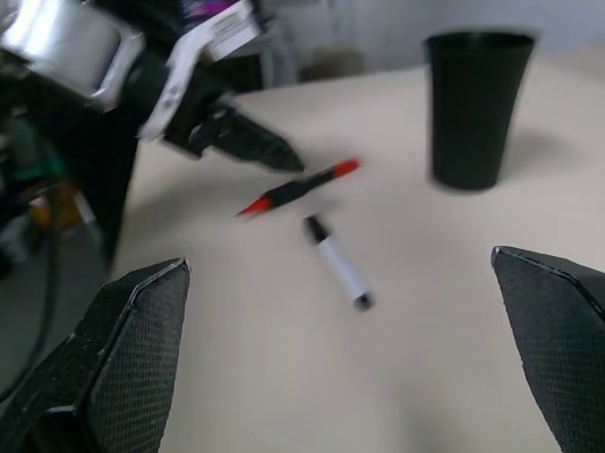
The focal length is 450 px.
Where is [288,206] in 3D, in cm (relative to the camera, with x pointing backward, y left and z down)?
(-39.5, 1.2, -1.7)

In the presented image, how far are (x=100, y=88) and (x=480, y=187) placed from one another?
30.5 cm

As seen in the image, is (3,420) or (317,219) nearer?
(3,420)

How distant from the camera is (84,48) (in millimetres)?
279

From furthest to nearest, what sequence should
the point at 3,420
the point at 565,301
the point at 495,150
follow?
the point at 495,150 → the point at 565,301 → the point at 3,420

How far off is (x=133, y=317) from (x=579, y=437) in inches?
2.89

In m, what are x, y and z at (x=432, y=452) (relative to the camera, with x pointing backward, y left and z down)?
(-0.189, -0.056, 0.097)

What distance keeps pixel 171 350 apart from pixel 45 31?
0.27 metres

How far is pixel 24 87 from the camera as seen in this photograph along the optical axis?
0.928 ft

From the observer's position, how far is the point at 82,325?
67mm

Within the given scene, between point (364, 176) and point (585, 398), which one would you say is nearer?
point (585, 398)

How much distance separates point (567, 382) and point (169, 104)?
28.8cm

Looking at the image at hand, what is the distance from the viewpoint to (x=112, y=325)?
66 millimetres

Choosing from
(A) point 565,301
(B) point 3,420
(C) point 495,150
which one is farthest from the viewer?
(C) point 495,150

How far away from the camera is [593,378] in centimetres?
6.7

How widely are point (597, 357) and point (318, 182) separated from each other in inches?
14.18

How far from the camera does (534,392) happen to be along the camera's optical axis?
85 mm

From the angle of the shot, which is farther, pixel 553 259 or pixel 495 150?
pixel 495 150

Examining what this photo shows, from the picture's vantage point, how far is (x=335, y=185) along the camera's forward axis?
420mm

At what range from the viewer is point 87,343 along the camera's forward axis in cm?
6.3

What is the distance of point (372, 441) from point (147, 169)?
396 millimetres

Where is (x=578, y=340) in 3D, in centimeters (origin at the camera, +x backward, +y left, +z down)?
(-7.1, -4.4, 1.8)

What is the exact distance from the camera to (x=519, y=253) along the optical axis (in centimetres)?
9.3
